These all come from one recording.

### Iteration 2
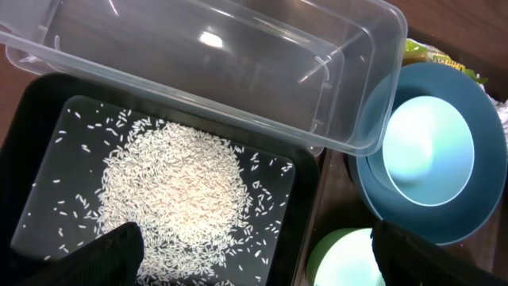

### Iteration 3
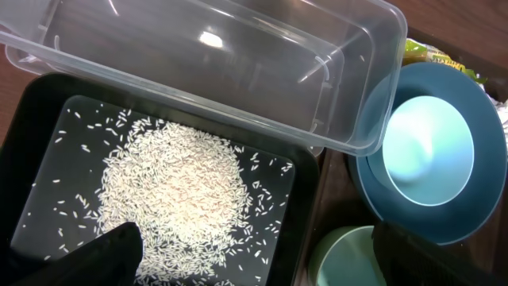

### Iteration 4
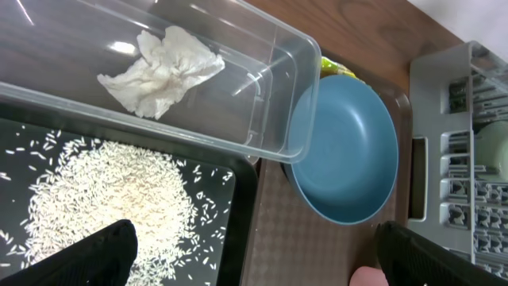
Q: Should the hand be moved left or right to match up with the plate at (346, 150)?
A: From what I can see, right.
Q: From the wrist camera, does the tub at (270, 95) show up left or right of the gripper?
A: That's right.
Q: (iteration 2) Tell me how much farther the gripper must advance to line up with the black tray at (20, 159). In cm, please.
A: Approx. 13 cm.
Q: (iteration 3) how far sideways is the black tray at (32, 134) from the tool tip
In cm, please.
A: It's 20 cm to the left.
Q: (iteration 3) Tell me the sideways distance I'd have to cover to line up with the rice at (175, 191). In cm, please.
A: It's 8 cm to the left.
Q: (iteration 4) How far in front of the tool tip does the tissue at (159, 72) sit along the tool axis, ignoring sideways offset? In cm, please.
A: About 20 cm, forward only.
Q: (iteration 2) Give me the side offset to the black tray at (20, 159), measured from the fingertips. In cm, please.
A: 21 cm to the left to line up with the black tray at (20, 159).
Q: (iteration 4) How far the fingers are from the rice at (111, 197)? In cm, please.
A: About 22 cm from the rice at (111, 197).
